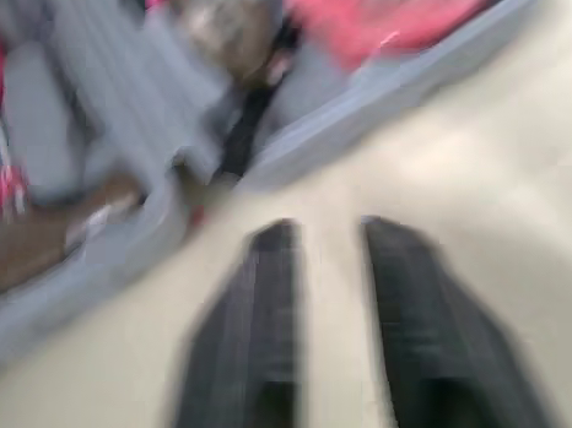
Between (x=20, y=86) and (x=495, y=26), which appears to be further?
(x=20, y=86)

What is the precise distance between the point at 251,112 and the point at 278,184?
2.3 cm

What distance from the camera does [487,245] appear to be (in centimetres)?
12.2

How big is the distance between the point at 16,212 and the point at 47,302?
0.113ft

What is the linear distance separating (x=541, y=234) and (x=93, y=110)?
137 millimetres

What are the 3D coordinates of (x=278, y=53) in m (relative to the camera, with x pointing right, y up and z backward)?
(-0.003, 0.050, -0.149)

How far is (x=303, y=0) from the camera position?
14.3 cm

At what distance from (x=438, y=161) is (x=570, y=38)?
0.183 ft

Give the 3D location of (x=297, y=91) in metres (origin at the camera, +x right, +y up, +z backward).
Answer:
(0.003, 0.037, -0.143)

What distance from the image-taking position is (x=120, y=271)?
128 millimetres

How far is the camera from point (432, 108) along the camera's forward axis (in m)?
0.140

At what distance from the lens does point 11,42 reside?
0.601 ft

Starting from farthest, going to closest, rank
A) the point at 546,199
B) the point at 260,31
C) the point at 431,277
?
the point at 260,31 → the point at 546,199 → the point at 431,277

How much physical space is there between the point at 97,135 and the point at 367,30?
0.291ft

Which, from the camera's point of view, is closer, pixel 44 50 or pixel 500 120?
pixel 500 120

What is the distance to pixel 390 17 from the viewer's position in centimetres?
13.3

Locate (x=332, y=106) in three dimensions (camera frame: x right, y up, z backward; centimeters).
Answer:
(1.2, 2.9, -12.8)

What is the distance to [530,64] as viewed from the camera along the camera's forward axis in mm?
140

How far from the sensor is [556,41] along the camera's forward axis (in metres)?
0.141

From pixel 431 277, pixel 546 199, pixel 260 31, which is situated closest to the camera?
pixel 431 277

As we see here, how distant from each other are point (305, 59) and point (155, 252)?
7.3 cm

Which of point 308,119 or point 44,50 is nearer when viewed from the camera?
point 308,119

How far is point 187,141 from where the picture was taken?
0.138 meters
